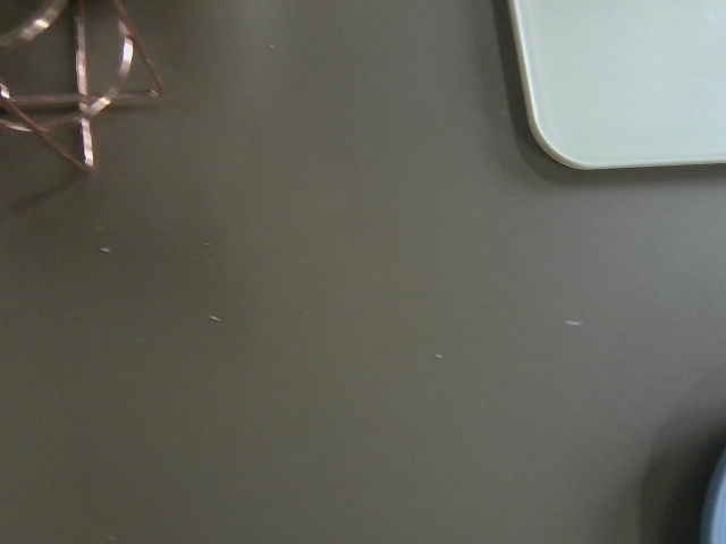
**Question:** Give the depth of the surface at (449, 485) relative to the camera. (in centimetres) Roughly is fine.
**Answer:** Maybe 28 centimetres.

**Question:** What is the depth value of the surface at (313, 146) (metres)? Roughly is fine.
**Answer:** I'd estimate 0.30 metres.

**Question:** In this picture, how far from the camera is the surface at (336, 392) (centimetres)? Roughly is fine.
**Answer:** The camera is 28 centimetres from the surface at (336, 392).

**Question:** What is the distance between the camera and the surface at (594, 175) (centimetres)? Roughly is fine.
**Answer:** It's 32 centimetres away.

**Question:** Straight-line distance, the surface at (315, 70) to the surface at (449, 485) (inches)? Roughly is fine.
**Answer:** 10 inches or so.

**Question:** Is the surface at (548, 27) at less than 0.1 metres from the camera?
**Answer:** nope

